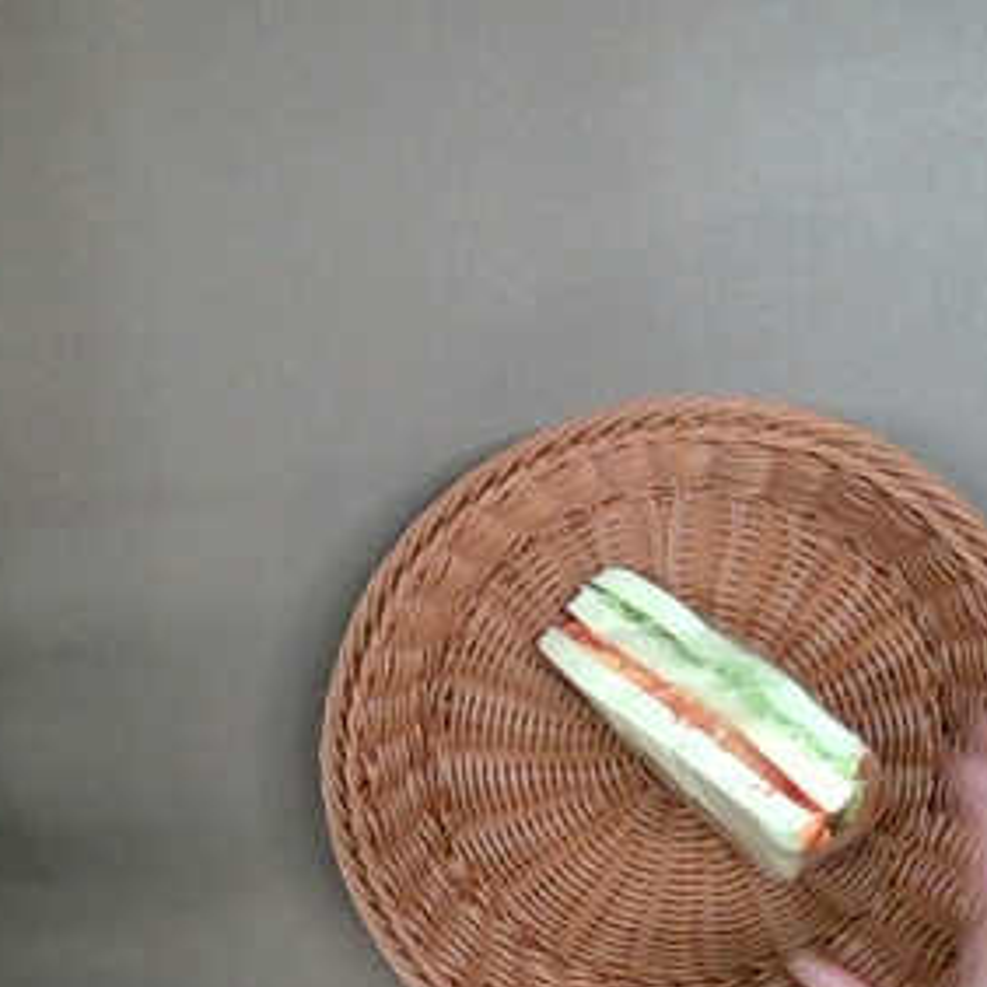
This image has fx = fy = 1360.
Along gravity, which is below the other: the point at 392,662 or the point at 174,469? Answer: The point at 174,469 is lower.
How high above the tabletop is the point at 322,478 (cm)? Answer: Its height is 0.0 cm.
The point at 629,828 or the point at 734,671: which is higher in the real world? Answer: It's the point at 734,671.
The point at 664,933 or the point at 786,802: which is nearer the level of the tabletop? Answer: It's the point at 664,933.
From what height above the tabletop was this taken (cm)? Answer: It's 57.7 cm up.
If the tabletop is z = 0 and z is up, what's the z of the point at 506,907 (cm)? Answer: It's 1.6 cm up.
